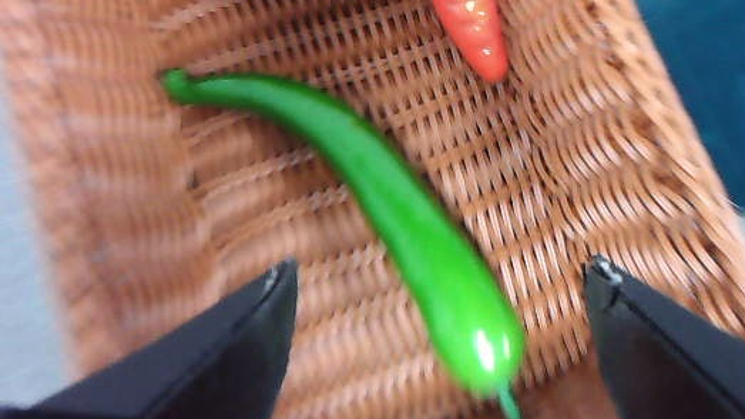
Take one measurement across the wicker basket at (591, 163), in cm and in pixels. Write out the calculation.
True span: about 21.2 cm
Opposite edges: (20, 148), (702, 148)
Apparent span = 702 - 20 = 682 px
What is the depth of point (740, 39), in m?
0.288
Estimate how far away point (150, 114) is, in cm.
23.3
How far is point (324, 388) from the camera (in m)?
0.231
